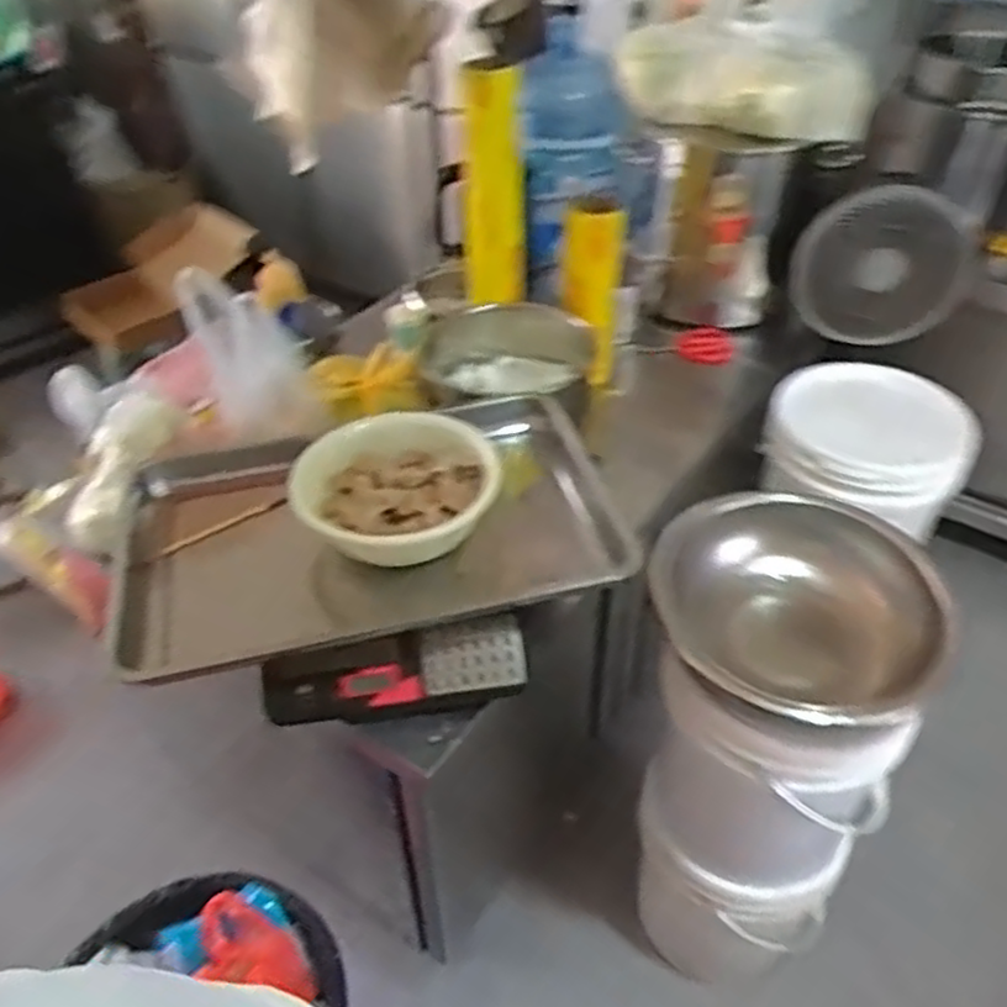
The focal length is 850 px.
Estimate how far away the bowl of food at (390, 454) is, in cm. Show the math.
Opposite edges: (288, 490), (501, 490)
Real size ~ 26.7 cm
Size in pixels = 501 - 288 = 213 px
Distance from the camera = focal length * real size / size in pixels = 850 * 26.7 / 213 = 106.5 cm
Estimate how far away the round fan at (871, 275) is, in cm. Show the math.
Opposite edges: (790, 265), (976, 265)
Real size ~ 34.2 cm
Size in pixels = 976 - 790 = 186 px
Distance from the camera = focal length * real size / size in pixels = 850 * 34.2 / 186 = 156.3 cm
